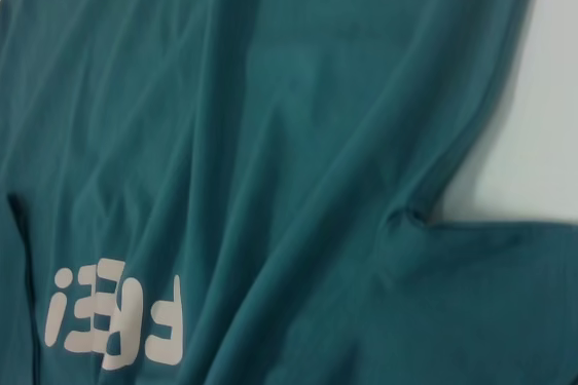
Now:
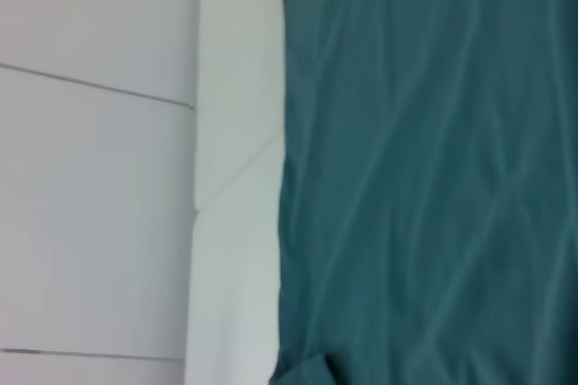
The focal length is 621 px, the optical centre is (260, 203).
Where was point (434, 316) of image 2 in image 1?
[102, 158]
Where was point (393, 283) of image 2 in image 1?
[76, 129]
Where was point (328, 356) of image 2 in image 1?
[11, 196]
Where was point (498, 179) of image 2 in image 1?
[167, 39]
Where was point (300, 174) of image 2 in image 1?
[13, 16]
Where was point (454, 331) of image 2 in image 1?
[114, 170]
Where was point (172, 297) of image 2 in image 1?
out of view
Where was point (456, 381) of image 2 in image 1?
[109, 212]
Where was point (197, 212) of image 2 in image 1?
out of view
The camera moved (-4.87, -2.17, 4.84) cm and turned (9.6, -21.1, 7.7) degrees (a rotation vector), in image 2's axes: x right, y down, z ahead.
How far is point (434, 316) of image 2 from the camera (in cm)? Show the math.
Same point in image 1: (102, 158)
Lens distortion: small
With the camera's turn undone = (102, 158) rotated by (-9.6, 21.1, -7.7) degrees = (337, 269)
Disparity in x = 337 - 434 = -97 px
Pixels from centre = 337 - 260 = 77 px
Depth = (focal length * move right - pixels from centre * move ahead) / disparity = (621 * (-4.87) - 77 * 4.84) / (-97) = (-3024.27 - 372.68) / (-97) = -3396.95 / (-97) = 35.0 cm
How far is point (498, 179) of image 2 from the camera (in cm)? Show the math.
Same point in image 1: (167, 39)
Lens distortion: small
With the camera's turn undone = (167, 39) rotated by (-9.6, 21.1, -7.7) degrees = (384, 145)
Disparity in x = 384 - 498 = -114 px
Pixels from centre = 384 - 260 = 124 px
Depth = (focal length * move right - pixels from centre * move ahead) / disparity = (621 * (-4.87) - 124 * 4.84) / (-114) = (-3024.27 - 600.16) / (-114) = -3624.43 / (-114) = 31.8 cm
